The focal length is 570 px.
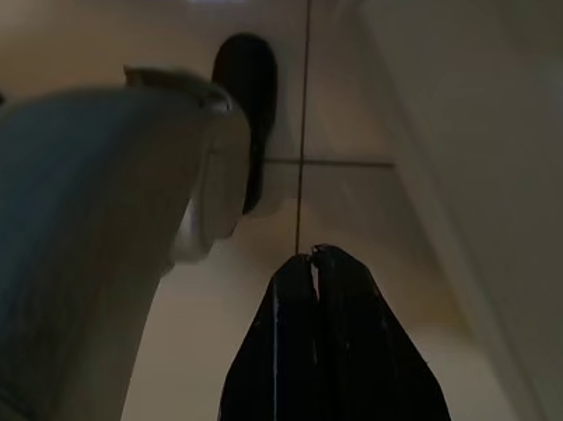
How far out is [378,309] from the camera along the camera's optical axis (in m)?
0.085

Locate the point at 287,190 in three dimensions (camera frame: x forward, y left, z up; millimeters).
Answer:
(627, -7, 22)

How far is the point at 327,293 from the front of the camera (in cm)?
8.8

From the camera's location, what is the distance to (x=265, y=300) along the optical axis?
0.298ft

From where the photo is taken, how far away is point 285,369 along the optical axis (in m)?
0.076

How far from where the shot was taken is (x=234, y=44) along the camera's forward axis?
0.596m

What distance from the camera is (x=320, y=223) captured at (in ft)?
2.053

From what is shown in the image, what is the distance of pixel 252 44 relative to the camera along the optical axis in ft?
1.953

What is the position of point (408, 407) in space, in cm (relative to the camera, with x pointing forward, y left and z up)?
(7.2, -1.5, -2.4)

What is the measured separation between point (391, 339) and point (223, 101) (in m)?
0.269

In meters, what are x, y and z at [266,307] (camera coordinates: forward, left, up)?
(0.088, 0.002, -0.015)

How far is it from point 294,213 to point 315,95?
0.433ft

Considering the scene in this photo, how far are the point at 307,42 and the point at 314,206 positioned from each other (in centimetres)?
17.9

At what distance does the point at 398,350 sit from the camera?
7.9cm

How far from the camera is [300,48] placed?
0.609 metres
